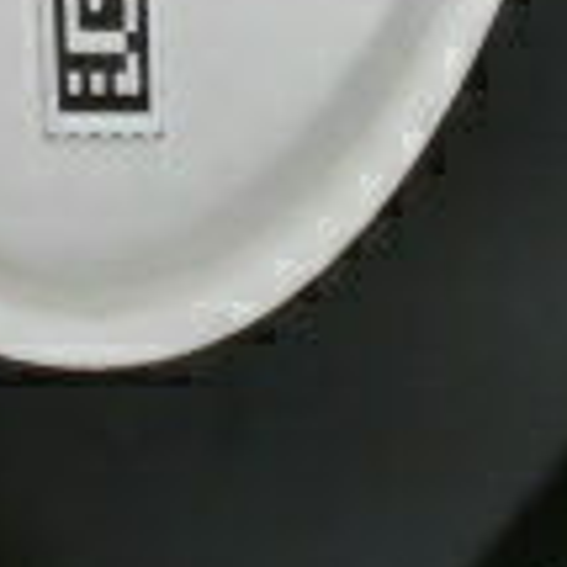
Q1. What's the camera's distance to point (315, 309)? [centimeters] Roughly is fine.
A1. That's 20 cm.

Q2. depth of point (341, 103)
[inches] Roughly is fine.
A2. I'd say 7 in.

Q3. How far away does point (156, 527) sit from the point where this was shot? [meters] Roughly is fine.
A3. Somewhere near 0.21 m.

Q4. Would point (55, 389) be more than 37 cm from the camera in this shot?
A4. No.

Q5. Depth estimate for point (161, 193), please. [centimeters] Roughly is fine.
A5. Somewhere near 19 cm.

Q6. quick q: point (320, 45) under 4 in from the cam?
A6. No.

